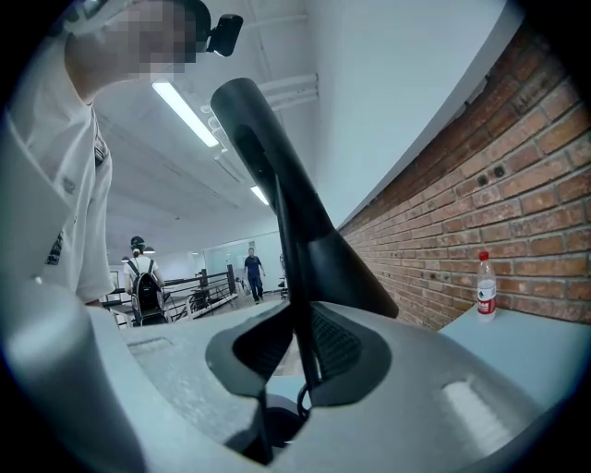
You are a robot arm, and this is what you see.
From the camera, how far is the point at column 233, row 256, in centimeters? 515.6 centimeters.
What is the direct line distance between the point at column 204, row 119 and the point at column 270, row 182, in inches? 79.2 inches.
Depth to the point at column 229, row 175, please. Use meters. 3.188 meters.
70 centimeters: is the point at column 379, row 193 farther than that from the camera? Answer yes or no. Yes.
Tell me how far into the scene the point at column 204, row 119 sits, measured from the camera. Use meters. 1.189 meters.
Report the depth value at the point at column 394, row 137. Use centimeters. 46.8 centimeters.
